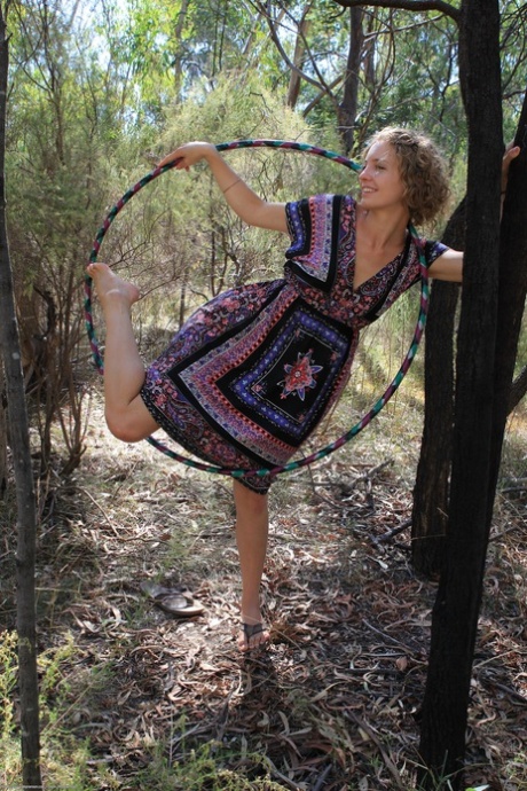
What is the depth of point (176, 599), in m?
3.264
